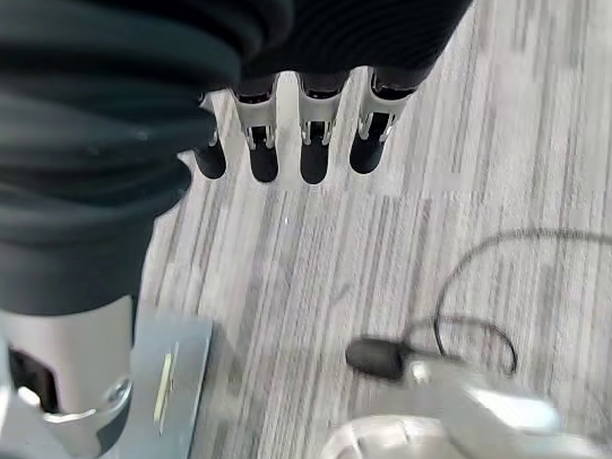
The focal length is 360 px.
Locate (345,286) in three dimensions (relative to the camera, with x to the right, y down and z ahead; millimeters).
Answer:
(71, 104, 644)

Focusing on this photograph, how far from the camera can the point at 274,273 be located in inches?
26.69

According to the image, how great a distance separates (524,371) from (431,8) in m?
0.654

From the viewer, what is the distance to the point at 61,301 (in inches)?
2.14

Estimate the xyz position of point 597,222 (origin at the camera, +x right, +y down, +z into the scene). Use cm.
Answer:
(46.8, -1.0, 61.0)

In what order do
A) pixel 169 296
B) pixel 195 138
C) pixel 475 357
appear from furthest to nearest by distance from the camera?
pixel 169 296 → pixel 475 357 → pixel 195 138

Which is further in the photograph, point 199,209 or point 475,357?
point 199,209

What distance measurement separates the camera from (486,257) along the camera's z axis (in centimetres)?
62.1

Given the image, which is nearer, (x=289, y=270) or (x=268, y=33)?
(x=268, y=33)

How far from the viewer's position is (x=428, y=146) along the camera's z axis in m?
0.681

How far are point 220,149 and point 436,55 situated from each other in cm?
10.5

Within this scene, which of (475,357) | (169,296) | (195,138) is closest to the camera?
(195,138)

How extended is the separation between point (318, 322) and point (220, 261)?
9.31 inches

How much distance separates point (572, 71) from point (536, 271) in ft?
1.193

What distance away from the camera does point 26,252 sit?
49mm

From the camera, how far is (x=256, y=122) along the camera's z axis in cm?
15.2

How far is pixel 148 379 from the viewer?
450 millimetres

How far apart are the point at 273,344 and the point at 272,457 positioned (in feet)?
0.648

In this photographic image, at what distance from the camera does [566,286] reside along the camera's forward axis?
1.951 ft

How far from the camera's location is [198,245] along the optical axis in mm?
733

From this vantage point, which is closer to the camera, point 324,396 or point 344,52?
point 344,52

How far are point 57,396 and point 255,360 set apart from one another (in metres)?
0.626

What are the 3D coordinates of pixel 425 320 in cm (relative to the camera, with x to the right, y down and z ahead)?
(20.2, 15.5, 60.9)
